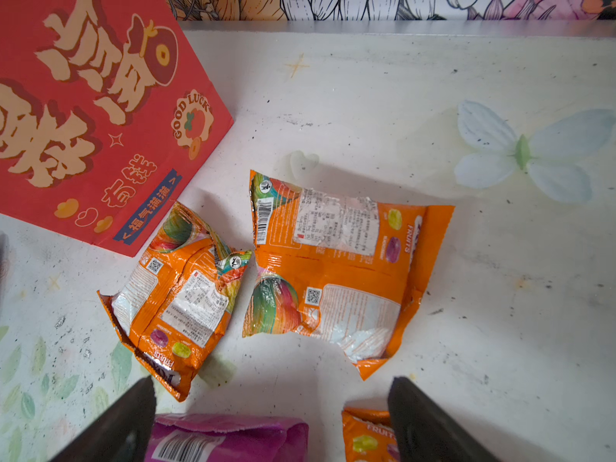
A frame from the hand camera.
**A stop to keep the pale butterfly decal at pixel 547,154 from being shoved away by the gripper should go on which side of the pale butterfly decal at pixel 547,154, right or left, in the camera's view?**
Right

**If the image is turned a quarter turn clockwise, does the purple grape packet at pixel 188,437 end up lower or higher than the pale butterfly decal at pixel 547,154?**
Higher

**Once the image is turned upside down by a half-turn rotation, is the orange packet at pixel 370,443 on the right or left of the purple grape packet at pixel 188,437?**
Left

